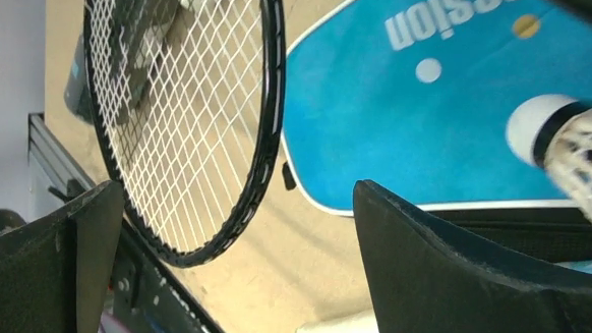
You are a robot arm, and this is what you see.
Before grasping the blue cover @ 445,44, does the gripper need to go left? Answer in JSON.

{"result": false}

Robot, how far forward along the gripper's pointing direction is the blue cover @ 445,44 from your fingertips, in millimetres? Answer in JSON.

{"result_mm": 67}

